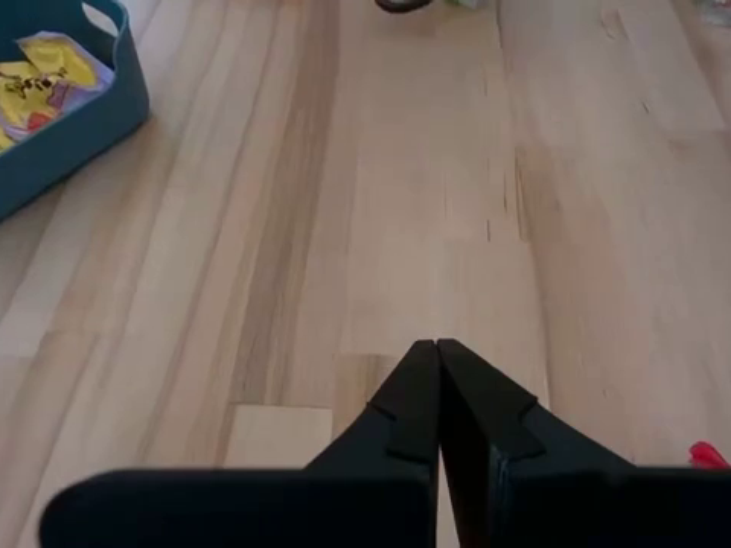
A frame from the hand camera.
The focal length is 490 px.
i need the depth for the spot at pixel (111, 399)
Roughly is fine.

About 21cm.

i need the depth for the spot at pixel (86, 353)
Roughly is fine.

About 23cm.

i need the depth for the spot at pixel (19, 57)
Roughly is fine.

About 31cm.

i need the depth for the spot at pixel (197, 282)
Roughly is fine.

About 24cm.

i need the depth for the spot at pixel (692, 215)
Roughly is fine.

About 26cm.

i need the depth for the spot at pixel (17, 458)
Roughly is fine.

About 20cm.

